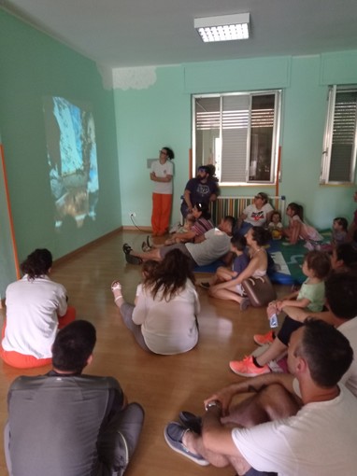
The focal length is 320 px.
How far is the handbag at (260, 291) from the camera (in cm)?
293.8
